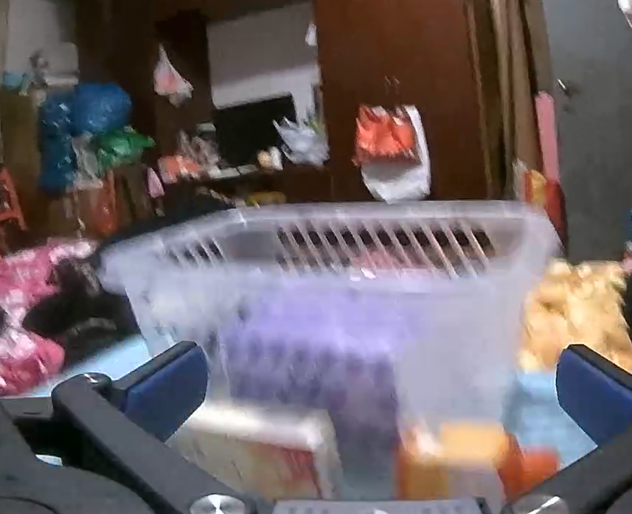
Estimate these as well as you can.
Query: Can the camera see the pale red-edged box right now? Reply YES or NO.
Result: YES.
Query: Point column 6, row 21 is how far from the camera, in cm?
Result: About 327.9 centimetres.
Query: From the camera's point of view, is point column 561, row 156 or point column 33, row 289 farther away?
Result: Point column 561, row 156.
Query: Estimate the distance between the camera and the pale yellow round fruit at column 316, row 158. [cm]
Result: Not in this picture.
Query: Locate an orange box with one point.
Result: column 464, row 459
